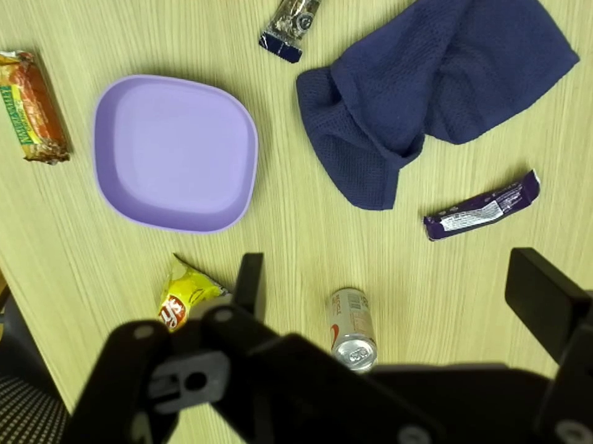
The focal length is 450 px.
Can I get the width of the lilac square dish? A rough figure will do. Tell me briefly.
0.19 m wide.
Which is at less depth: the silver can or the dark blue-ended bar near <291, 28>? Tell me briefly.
The dark blue-ended bar, I think.
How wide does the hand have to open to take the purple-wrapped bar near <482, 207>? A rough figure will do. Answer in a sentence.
My estimate is 0.04 m.
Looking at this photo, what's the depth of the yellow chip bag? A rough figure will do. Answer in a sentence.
It's about 0.59 m away.
